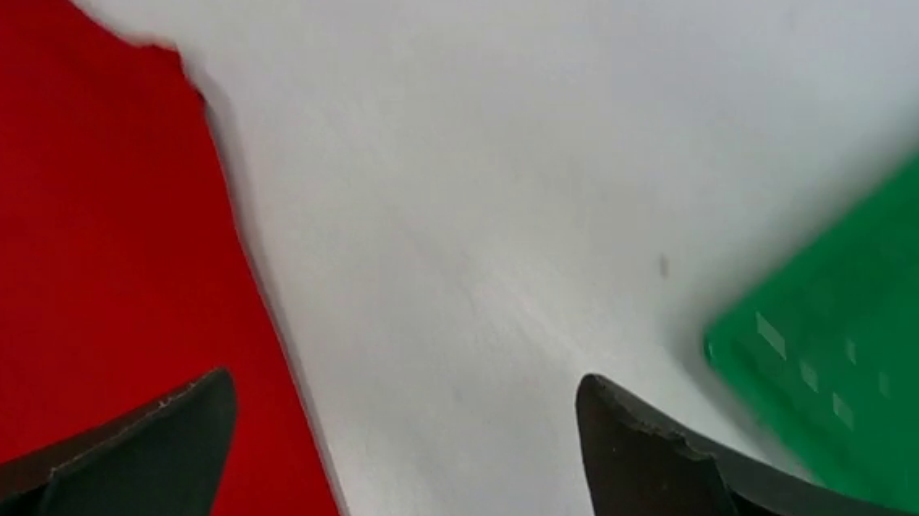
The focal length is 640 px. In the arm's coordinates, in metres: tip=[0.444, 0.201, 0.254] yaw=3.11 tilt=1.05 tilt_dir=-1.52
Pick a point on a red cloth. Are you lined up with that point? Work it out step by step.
Red cloth: at (83, 282)
Going straight down, the gripper lands at: (478, 404)
Error right in the picture ≈ -0.263 m
Error up in the picture ≈ 0.079 m
Picture right, in the arm's axes = (cos(yaw), sin(yaw)) = (cos(3.11), sin(3.11)) = (-1.000, 0.032)
Picture up, in the arm's axes = (-sin(yaw), cos(yaw)) = (-0.032, -1.000)
Move = error right × picture right + error up × picture up = -0.263 × (-1.000, 0.032) + 0.079 × (-0.032, -1.000) = (0.260, -0.087) m
Target = tip + move = (0.444, 0.201) + (0.260, -0.087) = (0.704, 0.114) m
Length of the move = √(0.260² + (-0.087)²) = 0.274 m
Lined up (within 0.02 m)? 0.274 ≥ 0.02, so no
